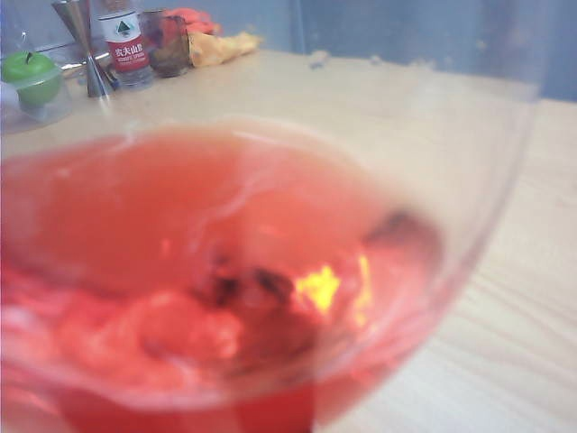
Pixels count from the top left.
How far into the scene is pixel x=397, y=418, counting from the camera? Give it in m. 0.195
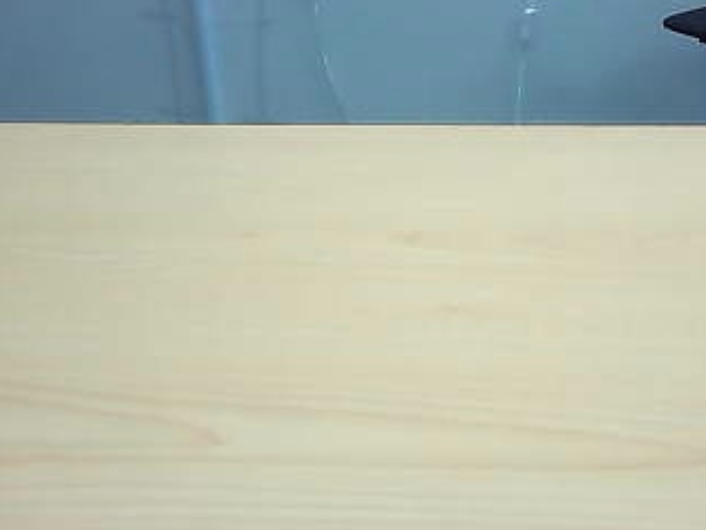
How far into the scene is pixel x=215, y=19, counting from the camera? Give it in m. 1.943
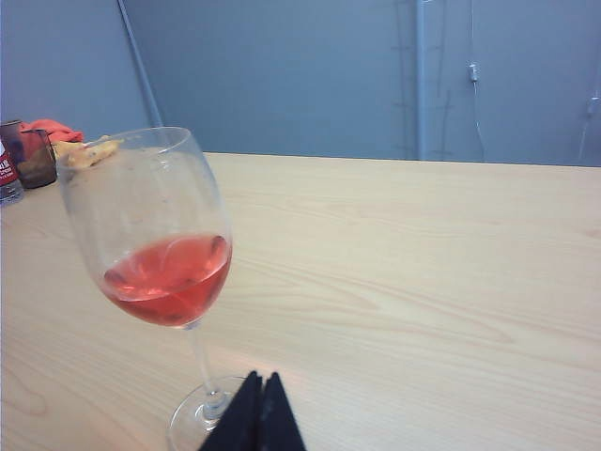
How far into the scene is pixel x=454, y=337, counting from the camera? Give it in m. 0.351
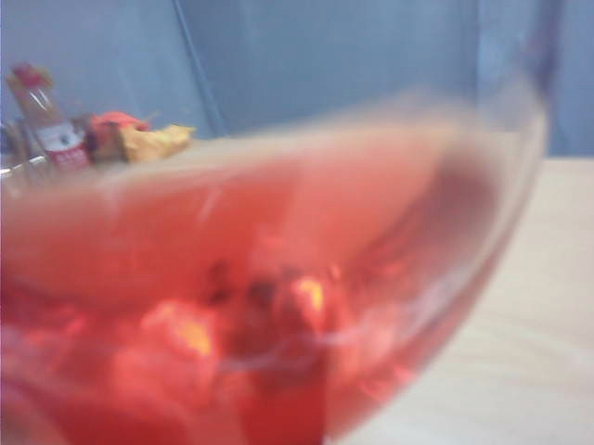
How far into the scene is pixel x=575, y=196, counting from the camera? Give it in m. 0.488
